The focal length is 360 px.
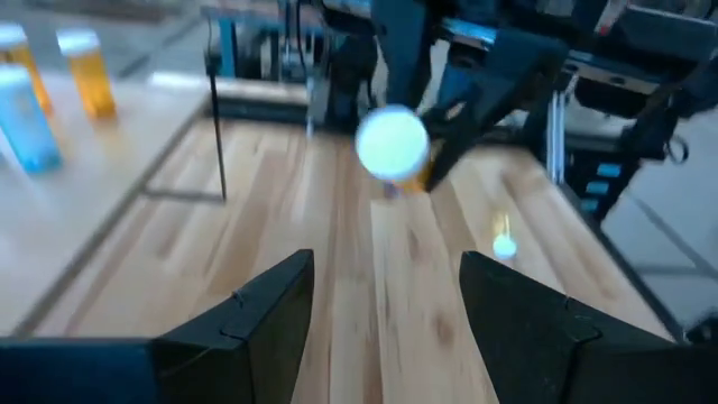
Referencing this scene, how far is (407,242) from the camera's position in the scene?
0.452 meters

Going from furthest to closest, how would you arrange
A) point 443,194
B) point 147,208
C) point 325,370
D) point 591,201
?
1. point 591,201
2. point 443,194
3. point 147,208
4. point 325,370

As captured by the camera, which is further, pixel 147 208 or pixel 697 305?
pixel 697 305

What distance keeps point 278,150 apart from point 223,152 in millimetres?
84

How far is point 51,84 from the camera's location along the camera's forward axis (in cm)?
34.9

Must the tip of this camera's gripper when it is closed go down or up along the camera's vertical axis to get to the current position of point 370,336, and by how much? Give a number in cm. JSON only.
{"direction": "down", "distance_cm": 10.6}

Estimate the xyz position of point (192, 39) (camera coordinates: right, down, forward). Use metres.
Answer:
(-1.550, -1.514, 3.307)

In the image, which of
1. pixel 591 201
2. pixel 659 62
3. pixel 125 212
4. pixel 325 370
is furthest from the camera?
pixel 591 201

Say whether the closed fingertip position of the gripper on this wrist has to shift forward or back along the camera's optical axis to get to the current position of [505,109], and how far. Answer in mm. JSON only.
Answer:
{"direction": "forward", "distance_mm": 61}

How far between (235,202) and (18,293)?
0.995 feet

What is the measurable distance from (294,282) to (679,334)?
475 millimetres

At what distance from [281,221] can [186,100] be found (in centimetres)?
17.4

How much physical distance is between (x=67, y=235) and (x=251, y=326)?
0.209m

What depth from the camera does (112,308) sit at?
33.5 centimetres

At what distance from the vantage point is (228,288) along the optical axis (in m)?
0.367

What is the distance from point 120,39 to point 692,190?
4.538 metres

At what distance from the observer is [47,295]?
0.581ft

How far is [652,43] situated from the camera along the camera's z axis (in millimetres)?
155

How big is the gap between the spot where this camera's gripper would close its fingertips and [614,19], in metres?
0.152

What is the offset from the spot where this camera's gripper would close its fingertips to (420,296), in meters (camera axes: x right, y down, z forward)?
(0.053, 0.079, 0.279)

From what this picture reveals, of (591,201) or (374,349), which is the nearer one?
(374,349)

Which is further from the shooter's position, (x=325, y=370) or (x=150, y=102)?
(x=150, y=102)

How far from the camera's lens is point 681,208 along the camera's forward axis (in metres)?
2.246

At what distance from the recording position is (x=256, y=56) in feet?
7.203

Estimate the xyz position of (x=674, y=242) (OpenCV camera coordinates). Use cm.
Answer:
(170.5, 20.7, 195.4)

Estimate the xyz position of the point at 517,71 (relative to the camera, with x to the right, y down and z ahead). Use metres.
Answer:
(0.071, -0.061, 0.164)

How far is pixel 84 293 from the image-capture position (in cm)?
34.3
